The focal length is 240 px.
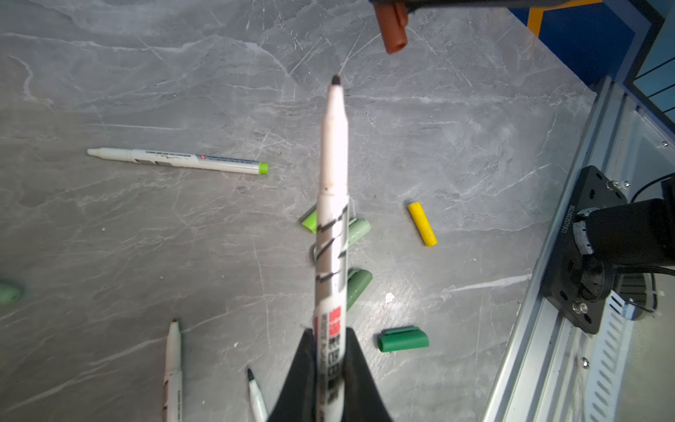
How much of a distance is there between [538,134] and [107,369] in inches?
19.55

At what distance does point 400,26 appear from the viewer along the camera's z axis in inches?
4.51

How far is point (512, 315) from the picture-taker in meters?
0.239

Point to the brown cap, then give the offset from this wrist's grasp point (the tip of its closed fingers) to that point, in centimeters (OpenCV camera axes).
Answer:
[394, 30], offset (3.1, -13.0, 1.9)

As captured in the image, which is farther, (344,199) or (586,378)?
(586,378)

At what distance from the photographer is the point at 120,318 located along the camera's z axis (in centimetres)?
16.0

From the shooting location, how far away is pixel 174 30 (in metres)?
0.222

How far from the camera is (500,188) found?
27.8 centimetres

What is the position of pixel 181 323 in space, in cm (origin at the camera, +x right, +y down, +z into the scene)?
(-10.6, 7.8, 16.8)

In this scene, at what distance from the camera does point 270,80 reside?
0.235 m

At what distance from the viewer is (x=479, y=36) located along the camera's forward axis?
1.117 ft

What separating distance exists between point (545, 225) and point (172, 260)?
0.390m

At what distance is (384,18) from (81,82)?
0.239 m

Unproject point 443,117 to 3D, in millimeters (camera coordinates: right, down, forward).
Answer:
(136, -100, 283)

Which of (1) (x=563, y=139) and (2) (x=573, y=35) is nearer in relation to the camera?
(1) (x=563, y=139)

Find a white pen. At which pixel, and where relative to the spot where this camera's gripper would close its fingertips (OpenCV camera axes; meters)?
(333, 153), offset (0.001, -0.064, -0.029)

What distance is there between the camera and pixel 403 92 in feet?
0.908

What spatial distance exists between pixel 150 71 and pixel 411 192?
0.263m

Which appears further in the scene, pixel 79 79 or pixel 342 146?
pixel 79 79
